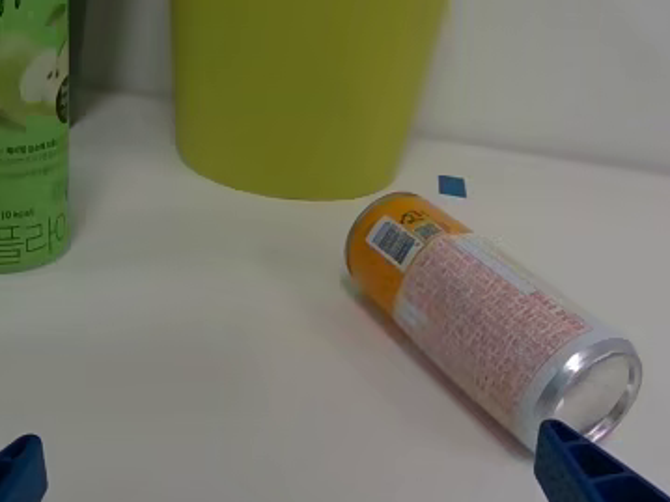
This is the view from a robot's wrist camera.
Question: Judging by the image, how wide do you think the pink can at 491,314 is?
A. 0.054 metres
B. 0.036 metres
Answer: A. 0.054 metres

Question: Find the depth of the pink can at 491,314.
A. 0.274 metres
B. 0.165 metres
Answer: A. 0.274 metres

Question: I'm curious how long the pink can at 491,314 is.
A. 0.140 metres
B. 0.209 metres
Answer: A. 0.140 metres

